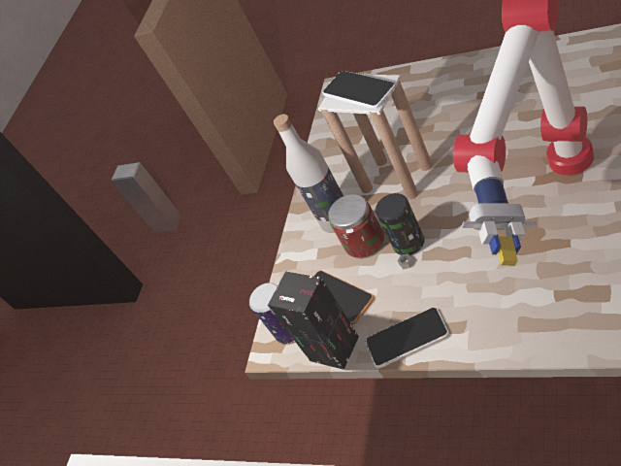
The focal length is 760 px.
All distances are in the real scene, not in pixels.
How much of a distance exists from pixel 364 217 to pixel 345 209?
45mm

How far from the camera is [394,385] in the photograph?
203.7 cm

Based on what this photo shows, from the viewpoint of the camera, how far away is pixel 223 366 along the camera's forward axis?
2.305 metres

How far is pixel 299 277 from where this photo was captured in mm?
1309

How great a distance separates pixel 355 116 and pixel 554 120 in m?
0.408

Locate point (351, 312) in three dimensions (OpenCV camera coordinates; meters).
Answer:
(0.079, 0.152, 1.458)

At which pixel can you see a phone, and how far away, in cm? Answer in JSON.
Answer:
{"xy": [407, 337], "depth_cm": 137.4}

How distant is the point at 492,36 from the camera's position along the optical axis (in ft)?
9.175

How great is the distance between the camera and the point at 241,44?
273.1 cm

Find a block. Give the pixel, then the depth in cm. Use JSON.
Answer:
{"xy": [507, 251], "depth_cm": 116.3}

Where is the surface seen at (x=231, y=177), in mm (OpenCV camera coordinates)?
(-282, -199, 2704)

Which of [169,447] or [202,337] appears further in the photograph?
[202,337]

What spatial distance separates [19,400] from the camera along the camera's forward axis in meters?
2.551

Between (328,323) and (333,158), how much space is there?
55.6 cm

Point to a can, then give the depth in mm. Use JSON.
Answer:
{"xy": [400, 223], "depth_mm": 1428}

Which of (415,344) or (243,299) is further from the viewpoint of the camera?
(243,299)

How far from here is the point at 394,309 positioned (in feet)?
4.705

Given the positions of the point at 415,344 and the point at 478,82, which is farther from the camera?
the point at 478,82

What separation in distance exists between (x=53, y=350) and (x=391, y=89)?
1.739m

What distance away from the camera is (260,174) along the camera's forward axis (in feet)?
9.122
